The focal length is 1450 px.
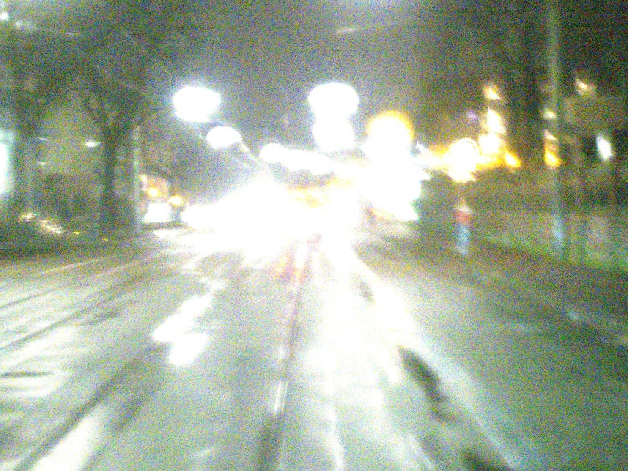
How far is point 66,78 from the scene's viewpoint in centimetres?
4895

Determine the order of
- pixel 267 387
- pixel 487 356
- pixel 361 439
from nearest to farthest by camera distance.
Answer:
pixel 361 439, pixel 267 387, pixel 487 356

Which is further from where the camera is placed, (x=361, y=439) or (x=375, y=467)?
(x=361, y=439)

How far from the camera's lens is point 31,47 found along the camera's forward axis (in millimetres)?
46201

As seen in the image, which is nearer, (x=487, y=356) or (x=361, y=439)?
(x=361, y=439)

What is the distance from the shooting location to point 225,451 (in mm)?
8759

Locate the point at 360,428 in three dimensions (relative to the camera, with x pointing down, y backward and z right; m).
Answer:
(1.29, -9.77, 0.31)

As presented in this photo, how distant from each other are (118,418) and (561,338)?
24.7 feet

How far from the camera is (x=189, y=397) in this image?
11308mm

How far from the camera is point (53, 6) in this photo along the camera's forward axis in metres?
41.5

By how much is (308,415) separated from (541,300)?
12.2 metres

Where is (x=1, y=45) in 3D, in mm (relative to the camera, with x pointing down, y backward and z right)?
(-5259, -40461, -8706)

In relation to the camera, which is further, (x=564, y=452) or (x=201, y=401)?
(x=201, y=401)

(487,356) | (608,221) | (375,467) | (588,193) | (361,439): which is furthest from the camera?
(588,193)

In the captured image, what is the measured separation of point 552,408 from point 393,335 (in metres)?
5.76

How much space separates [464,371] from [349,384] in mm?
1365

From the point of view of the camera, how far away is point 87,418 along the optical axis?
10.3 meters

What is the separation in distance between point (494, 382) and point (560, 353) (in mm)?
3522

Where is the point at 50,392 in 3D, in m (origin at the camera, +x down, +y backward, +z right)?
(1.27, -11.76, -2.14)

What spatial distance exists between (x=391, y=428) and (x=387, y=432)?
6cm

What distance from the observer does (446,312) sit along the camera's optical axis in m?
19.9

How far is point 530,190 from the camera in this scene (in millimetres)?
43287

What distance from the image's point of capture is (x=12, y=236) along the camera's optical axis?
1919 inches
